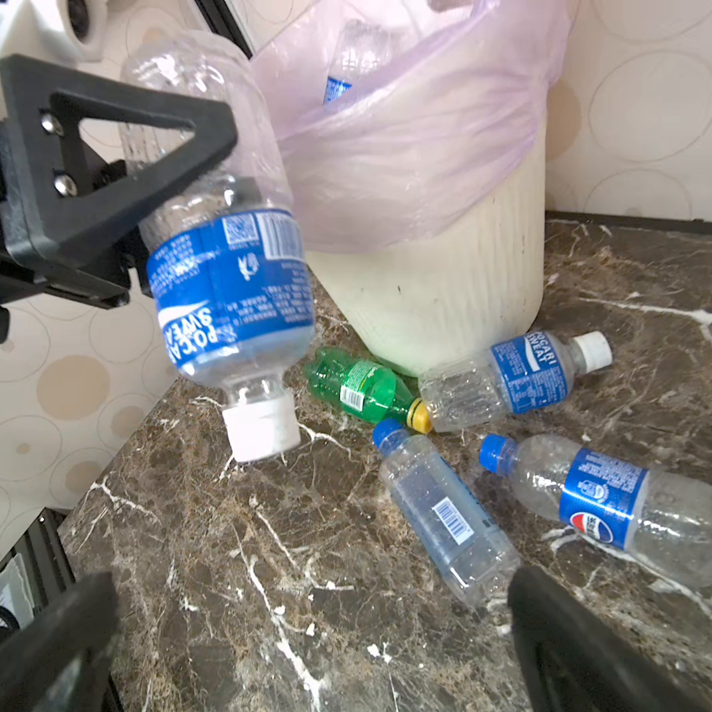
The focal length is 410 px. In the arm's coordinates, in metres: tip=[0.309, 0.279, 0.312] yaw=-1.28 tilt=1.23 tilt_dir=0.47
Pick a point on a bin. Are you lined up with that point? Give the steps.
Bin: at (442, 296)
Going straight down, the gripper lands at: (499, 690)
Error right in the image ~ 0.045 m, after correcting for the viewing angle (in raw pixels, the point is left of the landing spot)
Error up in the image ~ 0.245 m
Image right, in the arm's axes = (cos(yaw), sin(yaw)) = (cos(-1.28), sin(-1.28)) = (0.287, -0.958)
Image up, in the arm's axes = (-sin(yaw), cos(yaw)) = (0.958, 0.287)
Move = error right * image right + error up * image up = 0.045 * (0.287, -0.958) + 0.245 * (0.958, 0.287) = (0.248, 0.027) m
Goal = tip + move = (0.309, 0.279) + (0.248, 0.027) = (0.557, 0.306) m
Length of the move = sqrt(0.248**2 + 0.027**2) = 0.249 m
Lined up (within 0.02 m)? 0.249 >= 0.02, so no
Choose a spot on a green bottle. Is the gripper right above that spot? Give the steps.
Green bottle: at (360, 387)
Going straight down, the gripper lands at: (499, 690)
Error right in the image ~ -0.060 m
Error up in the image ~ 0.237 m
Image right, in the arm's axes = (cos(yaw), sin(yaw)) = (cos(-1.28), sin(-1.28)) = (0.287, -0.958)
Image up, in the arm's axes = (-sin(yaw), cos(yaw)) = (0.958, 0.287)
Move = error right * image right + error up * image up = -0.060 * (0.287, -0.958) + 0.237 * (0.958, 0.287) = (0.210, 0.125) m
Goal = tip + move = (0.309, 0.279) + (0.210, 0.125) = (0.519, 0.404) m
Length of the move = sqrt(0.210**2 + 0.125**2) = 0.244 m
Lined up (within 0.02 m)? 0.244 >= 0.02, so no
